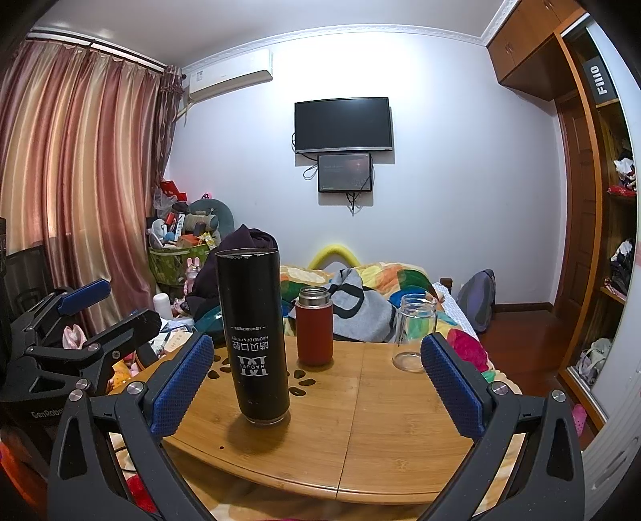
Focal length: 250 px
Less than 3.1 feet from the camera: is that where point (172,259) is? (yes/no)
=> No
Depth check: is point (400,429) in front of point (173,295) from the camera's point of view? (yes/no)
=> Yes
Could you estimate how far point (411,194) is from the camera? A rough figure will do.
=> About 6 feet
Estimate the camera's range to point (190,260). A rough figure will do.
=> About 4 feet
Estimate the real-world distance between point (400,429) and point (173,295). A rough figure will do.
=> About 7 feet
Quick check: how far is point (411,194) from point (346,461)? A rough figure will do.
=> About 6 feet
